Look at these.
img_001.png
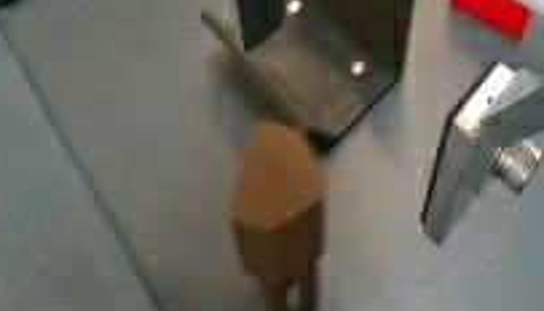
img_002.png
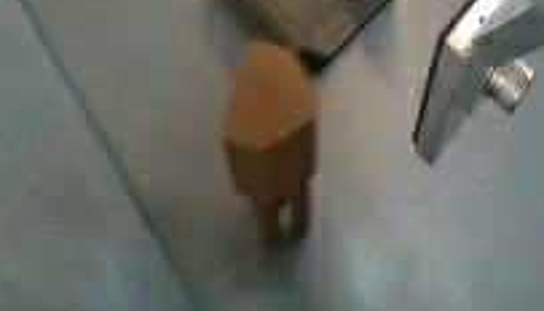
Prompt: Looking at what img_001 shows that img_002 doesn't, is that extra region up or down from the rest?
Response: Up.

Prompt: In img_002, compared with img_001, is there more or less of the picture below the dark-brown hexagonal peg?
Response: More.

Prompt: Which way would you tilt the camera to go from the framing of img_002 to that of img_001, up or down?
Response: Up.

